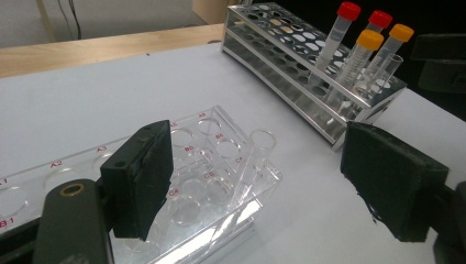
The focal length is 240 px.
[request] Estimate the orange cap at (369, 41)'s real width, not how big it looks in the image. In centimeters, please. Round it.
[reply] around 2 centimeters
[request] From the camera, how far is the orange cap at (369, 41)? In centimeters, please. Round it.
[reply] around 22 centimeters
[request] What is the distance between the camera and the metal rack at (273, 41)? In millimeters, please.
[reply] around 307 millimeters
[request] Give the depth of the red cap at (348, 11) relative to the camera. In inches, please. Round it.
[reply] around 10 inches
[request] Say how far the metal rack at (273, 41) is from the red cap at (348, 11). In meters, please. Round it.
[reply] around 0.09 meters
